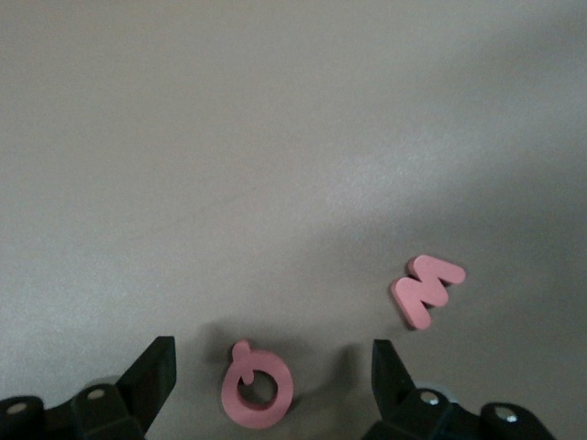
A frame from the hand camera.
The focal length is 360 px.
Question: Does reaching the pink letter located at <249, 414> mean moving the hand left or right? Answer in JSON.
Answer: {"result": "left"}

